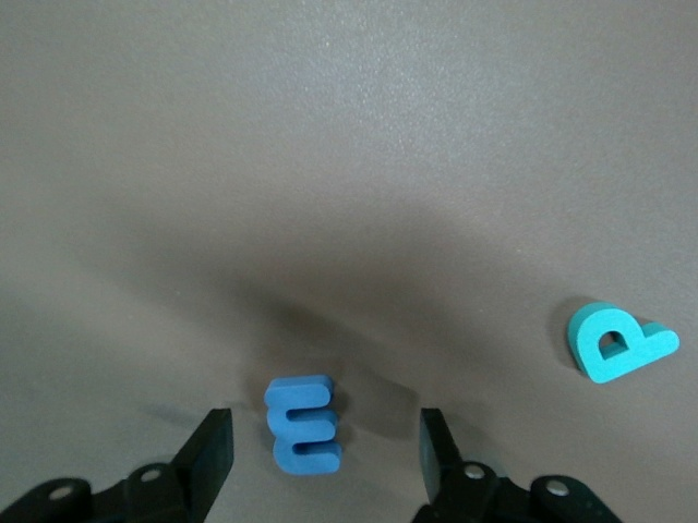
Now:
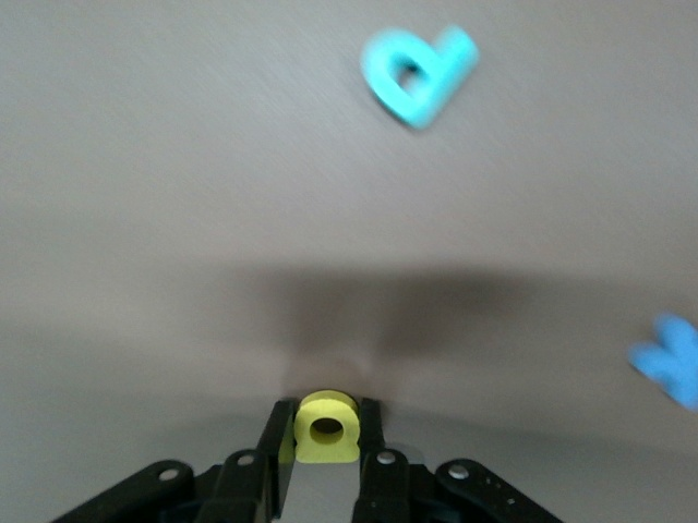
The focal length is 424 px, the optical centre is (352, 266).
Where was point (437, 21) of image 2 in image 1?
[655, 302]
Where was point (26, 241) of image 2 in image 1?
[179, 313]
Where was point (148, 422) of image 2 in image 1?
[220, 508]
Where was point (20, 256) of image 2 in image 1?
[166, 323]
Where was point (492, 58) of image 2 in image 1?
[682, 351]
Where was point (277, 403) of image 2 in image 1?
on the gripper
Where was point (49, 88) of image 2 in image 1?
[273, 191]
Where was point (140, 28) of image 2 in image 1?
[391, 181]
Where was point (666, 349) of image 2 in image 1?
out of view
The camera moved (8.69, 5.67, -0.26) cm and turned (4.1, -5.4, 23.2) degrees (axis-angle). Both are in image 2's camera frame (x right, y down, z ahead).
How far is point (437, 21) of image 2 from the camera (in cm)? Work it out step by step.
Same point in image 1: (655, 302)
Lens distortion: small
With the camera's turn undone = (655, 302) rotated by (-4.1, 5.4, -23.2) degrees = (713, 195)
Parallax in x = 713 - 437 = 276 px
Pixels from centre = 713 - 352 = 361 px
Depth = (focal length * move right - pixels from centre * move ahead) / parallax = (424 * 8.69 - 361 * (-0.26)) / 276 = (3684.56 - (-93.86)) / 276 = 3778.42 / 276 = 13.7 cm
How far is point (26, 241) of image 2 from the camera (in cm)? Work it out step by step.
Same point in image 1: (179, 313)
Lens distortion: small
With the camera's turn undone = (179, 313) rotated by (-4.1, 5.4, -23.2) degrees = (258, 397)
Parallax in x = 258 - 26 = 232 px
Pixels from centre = 258 - 352 = -94 px
Depth = (focal length * move right - pixels from centre * move ahead) / parallax = (424 * 8.69 - (-94) * (-0.26)) / 232 = (3684.56 - 24.44) / 232 = 3660.12 / 232 = 15.8 cm
